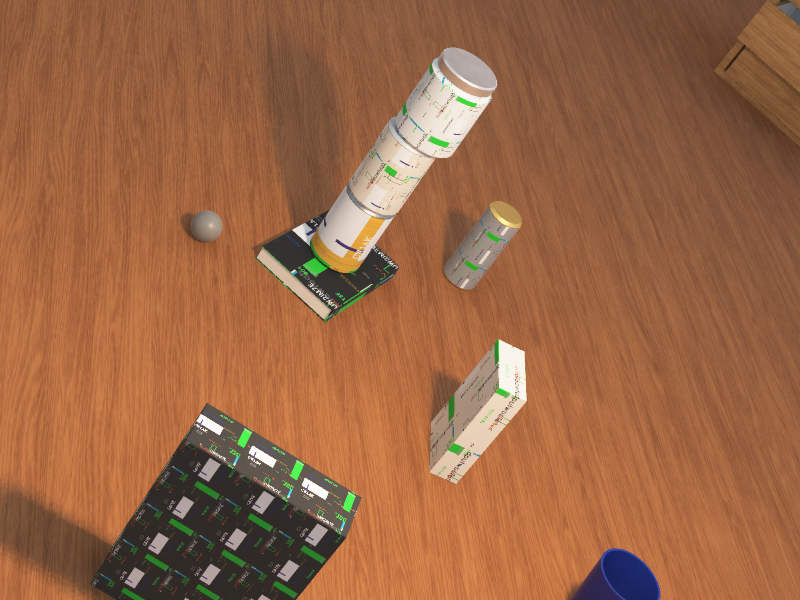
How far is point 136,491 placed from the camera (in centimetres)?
147.8

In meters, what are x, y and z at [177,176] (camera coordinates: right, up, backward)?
(-0.293, 0.163, -1.899)

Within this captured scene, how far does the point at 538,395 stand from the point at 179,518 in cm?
78.3

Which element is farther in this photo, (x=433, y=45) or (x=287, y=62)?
(x=433, y=45)

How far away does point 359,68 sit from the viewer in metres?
2.372

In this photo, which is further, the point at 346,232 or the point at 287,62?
the point at 287,62

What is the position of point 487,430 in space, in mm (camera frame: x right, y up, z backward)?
(103, -153, -1692)

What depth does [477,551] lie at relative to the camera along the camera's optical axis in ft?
5.523

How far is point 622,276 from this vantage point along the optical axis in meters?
2.335

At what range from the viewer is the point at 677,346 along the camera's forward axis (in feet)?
7.435

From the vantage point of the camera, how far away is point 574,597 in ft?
5.438

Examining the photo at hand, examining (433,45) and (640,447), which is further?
(433,45)

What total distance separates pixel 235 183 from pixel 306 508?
787mm

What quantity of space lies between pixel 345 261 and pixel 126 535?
641mm

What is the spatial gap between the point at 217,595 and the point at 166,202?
66.2cm

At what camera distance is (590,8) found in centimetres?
310.6

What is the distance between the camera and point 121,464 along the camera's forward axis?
149.4cm

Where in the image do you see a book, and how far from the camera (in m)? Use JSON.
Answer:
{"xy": [319, 279], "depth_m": 1.862}

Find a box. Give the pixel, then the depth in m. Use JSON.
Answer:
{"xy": [478, 411], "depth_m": 1.678}
